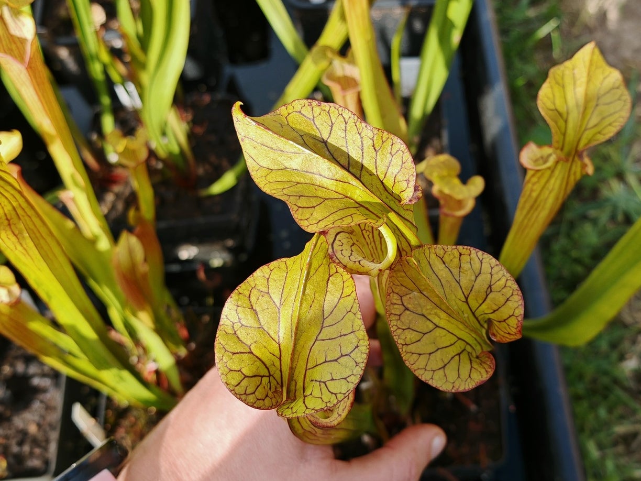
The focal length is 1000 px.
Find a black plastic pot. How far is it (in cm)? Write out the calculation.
Pixel: (200, 28)
Opposite edges: (44, 50), (212, 6)
Size in the image = √((212 - 44)² + (50 - 6)²) = 174 px
Actual size ≈ 8.8 cm
Distance from the camera = focal length × actual size / size in the image = 1000 × 8.8 / 174 = 50.6 cm
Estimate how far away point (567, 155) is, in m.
0.32
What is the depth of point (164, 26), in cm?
36.6
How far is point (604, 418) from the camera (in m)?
0.51
